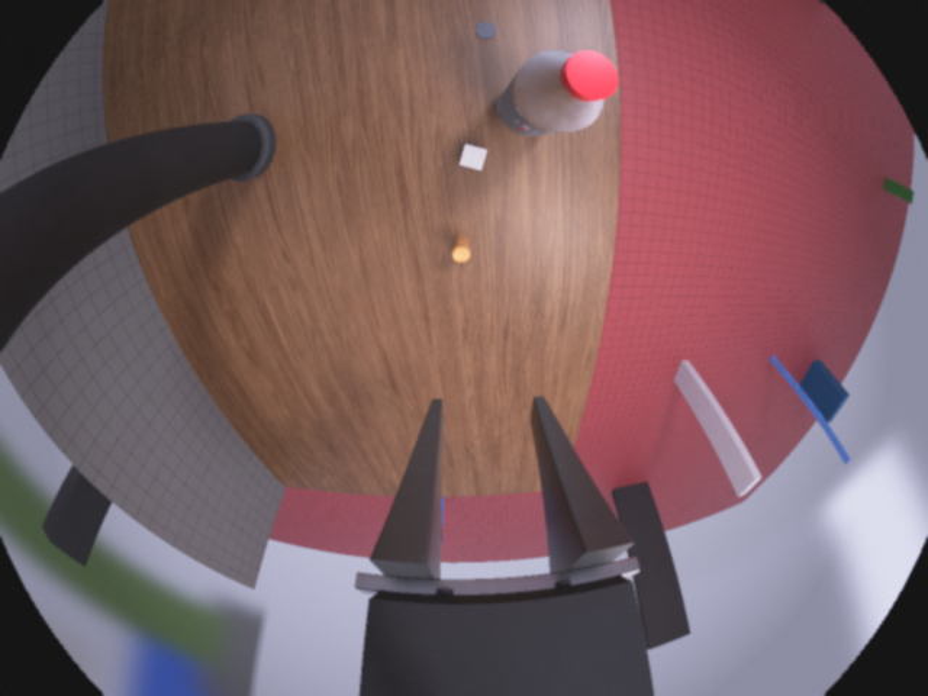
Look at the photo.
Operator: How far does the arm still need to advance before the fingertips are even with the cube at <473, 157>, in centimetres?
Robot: About 24.5cm along the axis.
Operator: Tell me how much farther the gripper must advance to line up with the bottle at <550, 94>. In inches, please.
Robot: About 4.0in.
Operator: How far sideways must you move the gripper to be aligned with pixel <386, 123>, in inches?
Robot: 3.8in left, approximately.
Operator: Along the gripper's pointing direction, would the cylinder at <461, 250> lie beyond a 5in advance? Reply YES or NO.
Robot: YES
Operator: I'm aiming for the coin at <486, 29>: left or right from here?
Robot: From what I can see, right.
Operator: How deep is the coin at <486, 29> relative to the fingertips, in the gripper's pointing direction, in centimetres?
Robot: Estimated 26.1cm.
